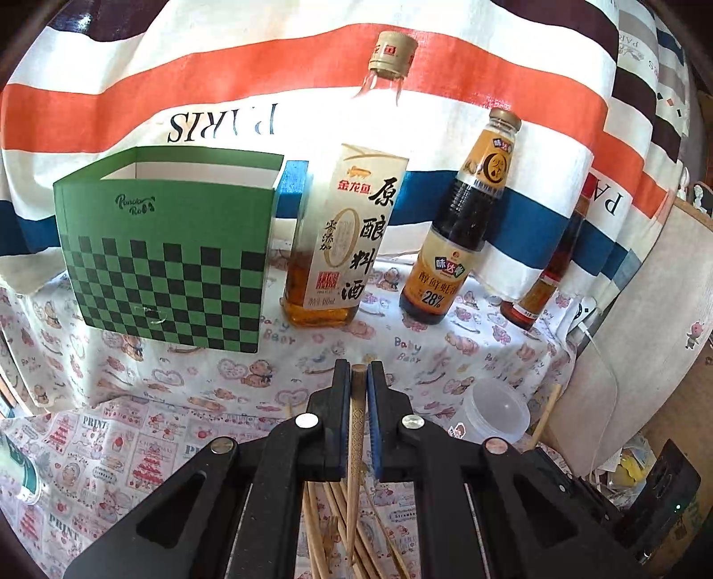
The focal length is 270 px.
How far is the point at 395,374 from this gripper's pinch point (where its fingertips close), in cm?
16.4

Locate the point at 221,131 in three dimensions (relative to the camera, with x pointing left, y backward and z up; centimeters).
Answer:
(12.3, -19.8, 15.4)

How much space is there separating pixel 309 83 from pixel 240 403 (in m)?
0.31

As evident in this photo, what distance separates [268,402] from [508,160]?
1.118ft

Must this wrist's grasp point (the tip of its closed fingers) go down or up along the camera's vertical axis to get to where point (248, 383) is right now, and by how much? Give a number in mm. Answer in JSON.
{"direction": "down", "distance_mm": 48}

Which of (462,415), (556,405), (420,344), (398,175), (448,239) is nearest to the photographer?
(398,175)

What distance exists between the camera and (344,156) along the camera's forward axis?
158 mm

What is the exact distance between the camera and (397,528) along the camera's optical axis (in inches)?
8.53

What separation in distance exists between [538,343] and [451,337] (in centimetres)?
17.2

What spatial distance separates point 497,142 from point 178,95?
292 millimetres

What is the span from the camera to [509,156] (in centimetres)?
20.1

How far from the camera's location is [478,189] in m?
0.22

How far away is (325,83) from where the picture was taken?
171mm

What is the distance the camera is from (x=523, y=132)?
0.637 feet

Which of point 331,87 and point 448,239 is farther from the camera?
point 448,239

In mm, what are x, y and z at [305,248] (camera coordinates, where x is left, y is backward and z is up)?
(38, -203, 37)

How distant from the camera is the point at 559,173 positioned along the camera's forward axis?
181 millimetres

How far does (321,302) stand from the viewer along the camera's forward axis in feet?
0.76

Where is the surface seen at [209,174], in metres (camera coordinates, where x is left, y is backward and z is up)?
(0.141, -0.219, 0.119)

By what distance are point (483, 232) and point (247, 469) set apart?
0.868 feet

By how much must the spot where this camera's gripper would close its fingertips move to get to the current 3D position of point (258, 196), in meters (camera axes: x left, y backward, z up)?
(0.051, -0.001, 0.088)

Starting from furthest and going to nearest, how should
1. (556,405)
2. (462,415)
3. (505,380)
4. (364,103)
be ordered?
1. (556,405)
2. (505,380)
3. (462,415)
4. (364,103)

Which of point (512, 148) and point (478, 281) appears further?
point (478, 281)

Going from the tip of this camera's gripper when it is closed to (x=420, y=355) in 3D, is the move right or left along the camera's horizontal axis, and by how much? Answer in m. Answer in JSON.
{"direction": "right", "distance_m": 0.067}

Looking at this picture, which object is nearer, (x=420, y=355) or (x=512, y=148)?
(x=512, y=148)

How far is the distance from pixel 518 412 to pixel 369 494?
8.34 inches

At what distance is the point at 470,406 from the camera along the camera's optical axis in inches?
11.01
